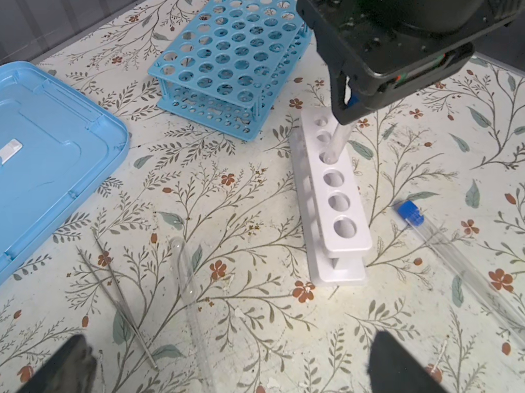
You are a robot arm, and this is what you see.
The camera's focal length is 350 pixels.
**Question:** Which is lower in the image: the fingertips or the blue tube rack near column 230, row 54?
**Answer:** the fingertips

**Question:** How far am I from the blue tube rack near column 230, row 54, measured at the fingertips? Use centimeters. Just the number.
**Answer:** 33.3

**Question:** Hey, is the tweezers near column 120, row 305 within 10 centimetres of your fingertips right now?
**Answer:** no

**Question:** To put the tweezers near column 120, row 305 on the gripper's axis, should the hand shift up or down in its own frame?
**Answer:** down

